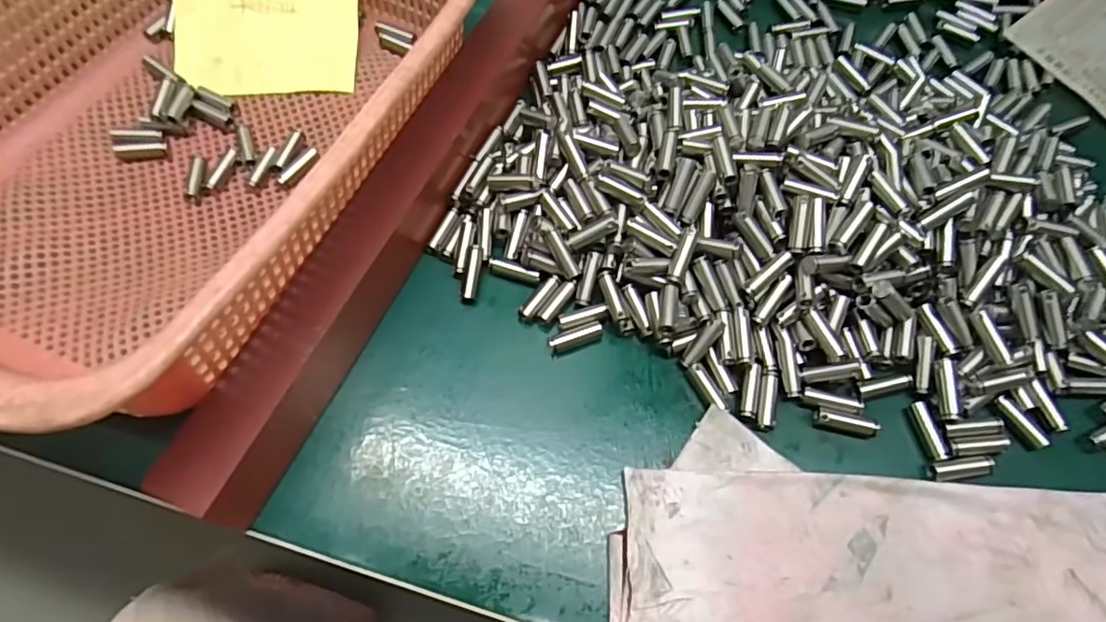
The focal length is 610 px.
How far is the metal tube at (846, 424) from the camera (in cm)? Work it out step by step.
Endpoints: (813, 415), (878, 431)
Real size ≈ 2.8 cm
Apparent size = √((878 − 813)² + (431 − 415)²) = 67 px
Distance from the camera = focal length × real size ÷ apparent size = 610 × 2.8 ÷ 67 = 25.5 cm
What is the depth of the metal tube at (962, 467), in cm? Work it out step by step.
Endpoints: (930, 473), (995, 464)
Real size ≈ 2.7 cm
Apparent size = √((995 − 930)² + (473 − 464)²) = 66 px
Distance from the camera = focal length × real size ÷ apparent size = 610 × 2.7 ÷ 66 = 25.0 cm
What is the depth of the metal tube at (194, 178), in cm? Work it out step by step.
Endpoints: (200, 155), (192, 200)
Real size ≈ 2.2 cm
Apparent size = √((200 − 192)² + (200 − 155)²) = 46 px
Distance from the camera = focal length × real size ÷ apparent size = 610 × 2.2 ÷ 46 = 29.2 cm
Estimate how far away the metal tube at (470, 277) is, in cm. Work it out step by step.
Endpoints: (477, 244), (466, 303)
Real size ≈ 2.8 cm
Apparent size = √((477 − 466)² + (303 − 244)²) = 60 px
Distance from the camera = focal length × real size ÷ apparent size = 610 × 2.8 ÷ 60 = 28.5 cm
